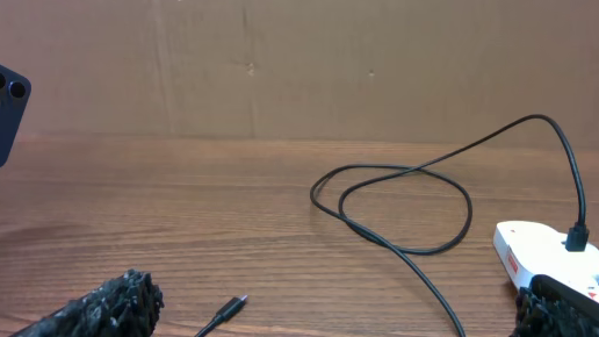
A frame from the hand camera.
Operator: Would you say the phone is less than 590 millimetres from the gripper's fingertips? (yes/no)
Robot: yes
